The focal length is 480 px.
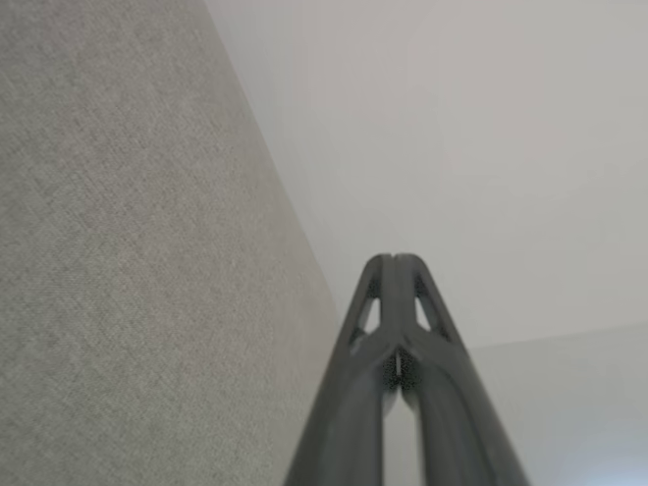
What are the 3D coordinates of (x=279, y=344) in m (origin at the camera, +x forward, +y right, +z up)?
(0.372, -0.032, -0.074)

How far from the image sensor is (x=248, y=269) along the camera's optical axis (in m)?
0.346

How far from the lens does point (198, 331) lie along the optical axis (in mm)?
276

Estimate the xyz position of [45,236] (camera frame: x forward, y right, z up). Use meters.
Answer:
(0.196, -0.105, 0.004)

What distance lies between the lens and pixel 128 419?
224 millimetres

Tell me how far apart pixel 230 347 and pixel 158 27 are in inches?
7.86

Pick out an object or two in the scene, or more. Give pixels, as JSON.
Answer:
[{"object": "wall", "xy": [557, 102]}]

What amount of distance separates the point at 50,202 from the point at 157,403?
0.104 meters

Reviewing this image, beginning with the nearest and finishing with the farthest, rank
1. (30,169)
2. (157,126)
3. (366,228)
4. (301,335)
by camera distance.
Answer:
(30,169)
(157,126)
(301,335)
(366,228)

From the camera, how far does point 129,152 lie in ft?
0.811

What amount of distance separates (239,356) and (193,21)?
236 millimetres

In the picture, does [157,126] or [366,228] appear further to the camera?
[366,228]

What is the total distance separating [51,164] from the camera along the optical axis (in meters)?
0.203

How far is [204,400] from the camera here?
0.903 feet

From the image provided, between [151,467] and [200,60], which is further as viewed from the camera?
[200,60]

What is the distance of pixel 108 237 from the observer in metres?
0.225

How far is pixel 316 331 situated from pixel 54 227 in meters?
0.289

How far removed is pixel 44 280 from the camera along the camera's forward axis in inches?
7.63
